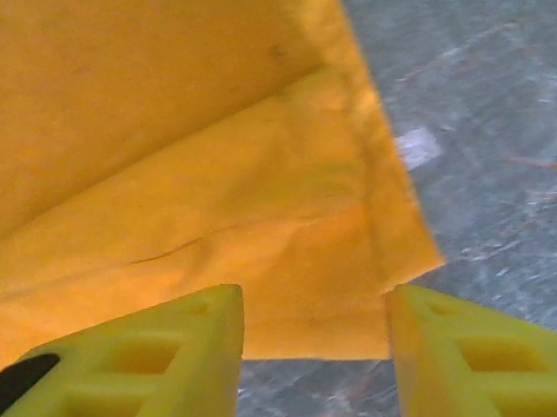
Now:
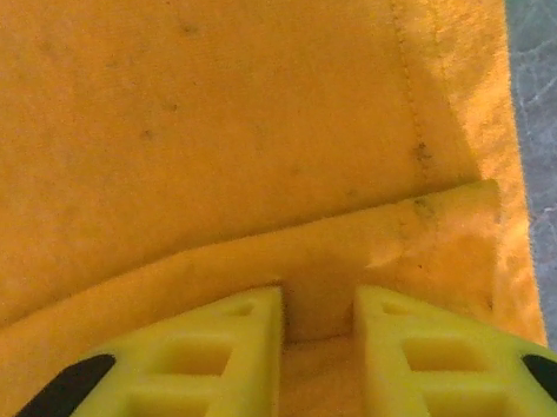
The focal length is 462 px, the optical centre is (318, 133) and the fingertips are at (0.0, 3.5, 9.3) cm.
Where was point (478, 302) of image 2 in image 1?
[347, 161]
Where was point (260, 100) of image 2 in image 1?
[151, 34]
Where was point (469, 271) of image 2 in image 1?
[333, 138]
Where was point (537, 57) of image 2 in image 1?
out of view
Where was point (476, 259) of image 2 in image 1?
[336, 128]
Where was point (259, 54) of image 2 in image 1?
[141, 1]
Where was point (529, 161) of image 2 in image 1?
[371, 45]
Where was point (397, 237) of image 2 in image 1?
[274, 123]
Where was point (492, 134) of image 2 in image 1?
[329, 29]
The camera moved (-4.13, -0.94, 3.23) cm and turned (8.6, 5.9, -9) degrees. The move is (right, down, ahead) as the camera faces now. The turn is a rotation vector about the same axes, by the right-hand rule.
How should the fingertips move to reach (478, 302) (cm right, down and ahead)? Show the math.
Match in image 1: (347, 161)
Lens distortion: small
Without the rotation = (347, 161) rotated by (-8.6, -5.9, 9) degrees = (289, 232)
Parallax in x = 289 - 478 = -189 px
Pixels from centre = 289 - 318 = -29 px
Depth = (focal length × move right - pixels from centre × move ahead) / parallax = (462 × (-4.13) - (-29) × 3.23) / (-189) = (-1908.06 - (-93.67)) / (-189) = -1814.39 / (-189) = 9.6 cm
Right of the camera = (x - centre x) × depth / focal length = (478 - 318) × 9.6 / 462 = 3.3 cm
Down from the camera = (y - centre y) × depth / focal length = (302 - 133) × 9.6 / 462 = 3.5 cm
From the fingertips = (right, down, depth) - fingertips = (3.3, 3.5, 9.6) - (0.0, 3.5, 9.3) = (3.3, 0.0, 0.3) cm
If I closed now, would that point be between the fingertips? maybe
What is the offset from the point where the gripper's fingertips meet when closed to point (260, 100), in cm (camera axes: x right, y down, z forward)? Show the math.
Match in image 1: (151, 34)
Lens distortion: small
Without the rotation = (151, 34) rotated by (-8.6, -5.9, 9) degrees = (113, 73)
Parallax in x = 113 - 260 = -147 px
Pixels from centre = 113 - 318 = -205 px
Depth = (focal length × move right - pixels from centre × move ahead) / parallax = (462 × (-4.13) - (-205) × 3.23) / (-147) = (-1908.06 - (-662.15)) / (-147) = -1245.91 / (-147) = 8.5 cm
Right of the camera = (x - centre x) × depth / focal length = (260 - 318) × 8.5 / 462 = -1.1 cm
Down from the camera = (y - centre y) × depth / focal length = (100 - 133) × 8.5 / 462 = -0.6 cm
From the fingertips = (right, down, depth) - fingertips = (-1.1, -0.6, 8.5) - (0.0, 3.5, 9.3) = (-1.1, -4.1, -0.8) cm
If I closed now, would that point be between the fingertips? no
